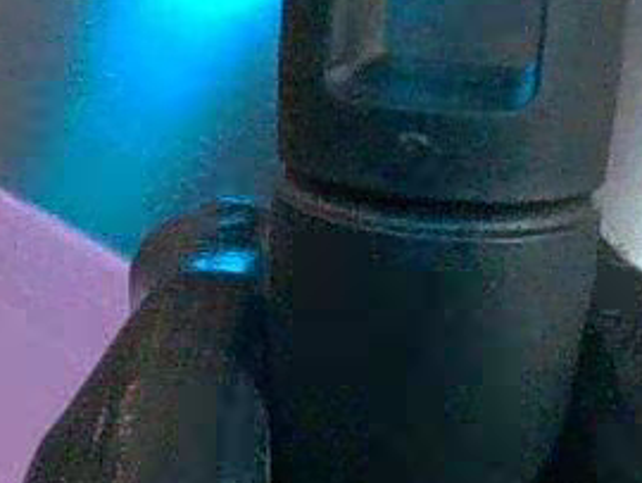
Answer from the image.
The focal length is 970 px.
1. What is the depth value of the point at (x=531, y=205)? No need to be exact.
about 6 centimetres
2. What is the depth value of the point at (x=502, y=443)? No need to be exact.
about 7 centimetres
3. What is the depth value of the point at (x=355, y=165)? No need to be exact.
about 6 centimetres
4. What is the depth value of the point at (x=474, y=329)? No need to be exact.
about 6 centimetres
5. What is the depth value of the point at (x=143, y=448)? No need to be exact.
about 6 centimetres
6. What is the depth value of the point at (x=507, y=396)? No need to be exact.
about 6 centimetres
